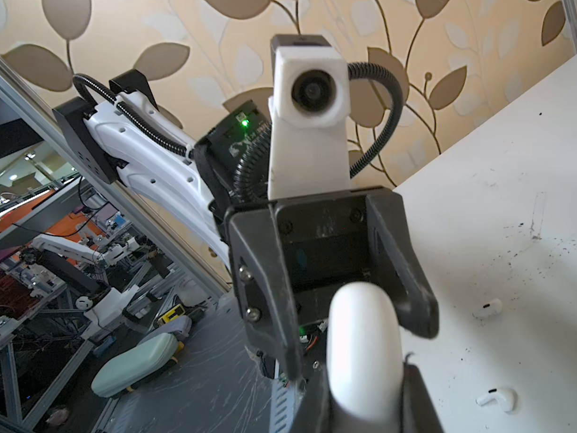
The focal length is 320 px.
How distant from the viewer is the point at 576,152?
37.0 cm

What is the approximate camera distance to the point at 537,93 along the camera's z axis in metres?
0.544

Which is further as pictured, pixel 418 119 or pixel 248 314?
pixel 418 119

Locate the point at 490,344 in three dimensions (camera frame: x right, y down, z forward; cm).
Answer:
(20.2, 12.2, 28.6)

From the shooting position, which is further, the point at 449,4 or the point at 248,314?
the point at 449,4

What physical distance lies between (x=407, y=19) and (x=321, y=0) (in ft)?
0.582

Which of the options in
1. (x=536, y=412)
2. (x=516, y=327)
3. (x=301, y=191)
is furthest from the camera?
(x=516, y=327)

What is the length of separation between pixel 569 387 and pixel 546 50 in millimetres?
736

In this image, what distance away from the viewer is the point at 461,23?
60.3cm

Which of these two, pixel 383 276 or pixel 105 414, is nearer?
pixel 383 276

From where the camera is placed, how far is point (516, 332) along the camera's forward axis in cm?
27.5

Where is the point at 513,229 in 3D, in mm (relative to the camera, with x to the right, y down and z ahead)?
(291, 17, 360)

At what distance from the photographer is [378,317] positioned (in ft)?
0.293

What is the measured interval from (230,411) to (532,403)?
39.8cm

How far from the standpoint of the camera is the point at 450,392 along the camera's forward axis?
0.934 ft

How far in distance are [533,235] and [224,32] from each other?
24.11 inches

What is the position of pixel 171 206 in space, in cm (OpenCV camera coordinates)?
(-13.4, -1.2, 42.7)

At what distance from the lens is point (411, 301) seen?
0.126 m

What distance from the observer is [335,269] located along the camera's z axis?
19.0 centimetres

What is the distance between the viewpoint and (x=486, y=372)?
10.70 inches

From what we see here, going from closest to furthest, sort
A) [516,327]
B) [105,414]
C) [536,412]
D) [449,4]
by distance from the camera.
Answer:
[536,412] → [516,327] → [449,4] → [105,414]

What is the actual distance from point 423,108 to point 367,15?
21.7cm

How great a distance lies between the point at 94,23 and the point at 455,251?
696mm
